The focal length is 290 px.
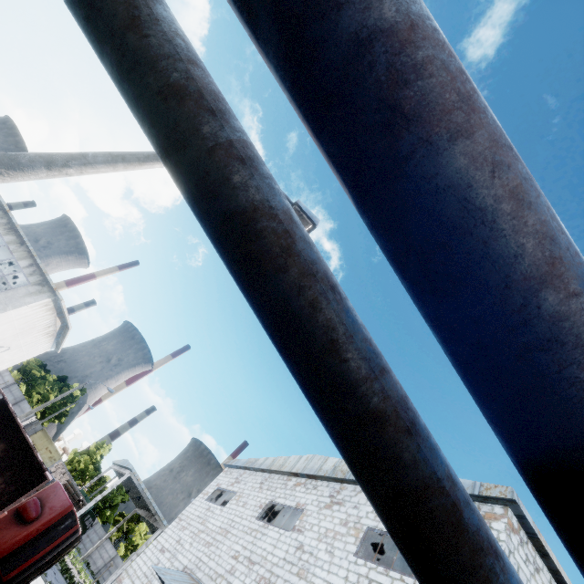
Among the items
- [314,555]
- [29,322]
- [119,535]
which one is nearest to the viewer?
[314,555]

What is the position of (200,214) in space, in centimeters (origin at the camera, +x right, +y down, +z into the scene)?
(-57, -48, 181)

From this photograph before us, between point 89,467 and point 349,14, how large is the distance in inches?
2999

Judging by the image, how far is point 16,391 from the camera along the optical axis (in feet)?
138

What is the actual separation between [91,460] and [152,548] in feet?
176

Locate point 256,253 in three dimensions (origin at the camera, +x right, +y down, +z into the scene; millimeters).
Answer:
(-203, -224, 1687)

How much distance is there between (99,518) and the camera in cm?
5062

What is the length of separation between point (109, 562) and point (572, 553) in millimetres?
69490

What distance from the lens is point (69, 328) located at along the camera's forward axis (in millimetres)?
28094

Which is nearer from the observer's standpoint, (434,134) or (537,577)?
(434,134)

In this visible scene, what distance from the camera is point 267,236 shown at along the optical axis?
5.52 ft

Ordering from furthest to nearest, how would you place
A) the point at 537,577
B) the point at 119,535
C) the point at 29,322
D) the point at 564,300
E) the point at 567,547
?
the point at 119,535, the point at 29,322, the point at 537,577, the point at 567,547, the point at 564,300

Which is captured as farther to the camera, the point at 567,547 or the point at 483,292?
the point at 567,547

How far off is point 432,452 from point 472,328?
1.11 m

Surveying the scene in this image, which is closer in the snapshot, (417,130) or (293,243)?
(417,130)

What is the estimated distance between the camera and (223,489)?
1875 centimetres

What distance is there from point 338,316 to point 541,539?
448 inches

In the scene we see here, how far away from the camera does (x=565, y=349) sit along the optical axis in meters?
0.94

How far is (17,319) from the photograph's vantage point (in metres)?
21.5

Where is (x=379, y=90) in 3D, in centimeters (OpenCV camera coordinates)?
(29, -67, 97)

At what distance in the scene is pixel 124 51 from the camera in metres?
1.72

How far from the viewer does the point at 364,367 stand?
5.58ft

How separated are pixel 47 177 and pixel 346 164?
5.24 m
